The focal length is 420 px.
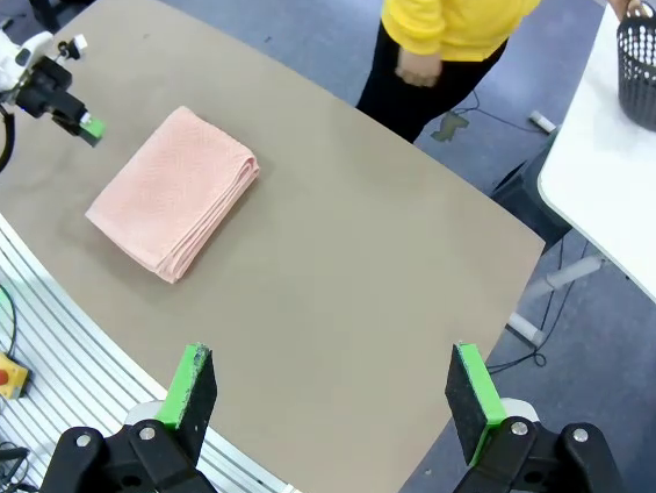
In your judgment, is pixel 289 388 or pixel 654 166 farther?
pixel 654 166

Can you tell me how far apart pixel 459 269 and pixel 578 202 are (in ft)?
1.09

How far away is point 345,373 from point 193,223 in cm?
33.0

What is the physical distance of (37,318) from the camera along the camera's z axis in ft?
2.42

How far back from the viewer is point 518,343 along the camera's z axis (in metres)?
1.56

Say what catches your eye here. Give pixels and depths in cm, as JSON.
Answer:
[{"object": "towel", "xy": [177, 198], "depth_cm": 63.0}]

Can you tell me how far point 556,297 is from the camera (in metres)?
1.63

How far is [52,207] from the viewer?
0.67 m

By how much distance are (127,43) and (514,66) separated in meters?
1.98

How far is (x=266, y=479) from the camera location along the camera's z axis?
0.69 metres

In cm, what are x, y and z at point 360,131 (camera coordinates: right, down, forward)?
(6.1, -21.1, 75.6)

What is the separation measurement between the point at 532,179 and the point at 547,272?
1.763ft

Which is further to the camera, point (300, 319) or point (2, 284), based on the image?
point (2, 284)

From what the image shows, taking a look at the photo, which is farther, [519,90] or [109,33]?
[519,90]

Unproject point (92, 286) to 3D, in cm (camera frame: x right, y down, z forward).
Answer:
(-40.0, 6.8, 63.4)

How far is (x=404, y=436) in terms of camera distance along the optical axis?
0.60m

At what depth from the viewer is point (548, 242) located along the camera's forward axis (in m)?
1.35

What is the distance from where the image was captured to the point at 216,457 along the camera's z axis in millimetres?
695
